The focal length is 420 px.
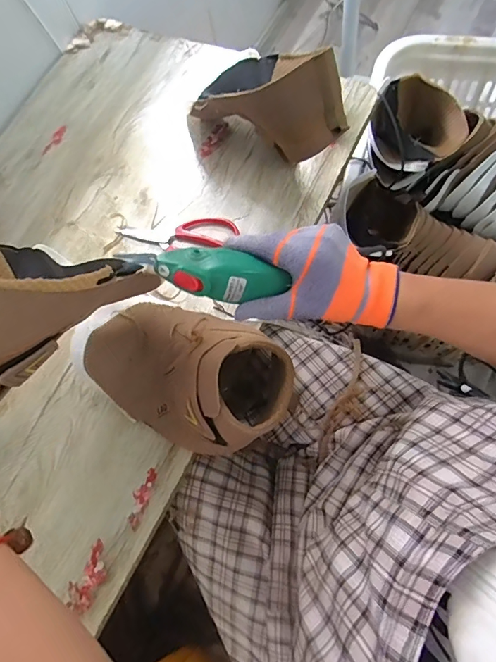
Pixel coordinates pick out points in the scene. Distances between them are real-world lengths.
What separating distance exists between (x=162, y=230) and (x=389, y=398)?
1.331 ft

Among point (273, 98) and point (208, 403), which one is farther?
point (273, 98)

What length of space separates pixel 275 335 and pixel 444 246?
1.565 feet

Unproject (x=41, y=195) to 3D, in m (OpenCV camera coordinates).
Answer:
(-0.351, -0.232, 0.710)

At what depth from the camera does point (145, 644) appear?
0.902 metres

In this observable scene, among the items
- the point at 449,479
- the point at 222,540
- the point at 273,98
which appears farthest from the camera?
the point at 273,98

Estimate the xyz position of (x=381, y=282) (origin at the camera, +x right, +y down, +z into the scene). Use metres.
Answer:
(0.124, -0.046, 0.384)

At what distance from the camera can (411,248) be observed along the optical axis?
0.789m

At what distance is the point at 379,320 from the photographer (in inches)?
15.21

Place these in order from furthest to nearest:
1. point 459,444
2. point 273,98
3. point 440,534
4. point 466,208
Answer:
point 466,208
point 273,98
point 459,444
point 440,534

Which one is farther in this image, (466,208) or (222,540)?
(466,208)

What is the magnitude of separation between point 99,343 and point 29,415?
176mm

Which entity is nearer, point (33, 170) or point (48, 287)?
point (48, 287)

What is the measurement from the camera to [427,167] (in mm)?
795

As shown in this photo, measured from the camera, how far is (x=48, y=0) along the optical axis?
2.507ft

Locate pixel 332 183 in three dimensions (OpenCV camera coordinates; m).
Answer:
(0.125, -0.218, 0.609)

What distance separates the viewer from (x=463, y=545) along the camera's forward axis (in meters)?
0.212

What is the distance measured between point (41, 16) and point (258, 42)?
0.906m

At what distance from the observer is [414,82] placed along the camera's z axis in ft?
2.735

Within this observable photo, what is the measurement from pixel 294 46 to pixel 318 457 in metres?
1.811

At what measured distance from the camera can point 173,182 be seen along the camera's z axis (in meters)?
0.670

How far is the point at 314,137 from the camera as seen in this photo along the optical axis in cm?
57.4

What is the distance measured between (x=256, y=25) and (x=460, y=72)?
2.666 feet
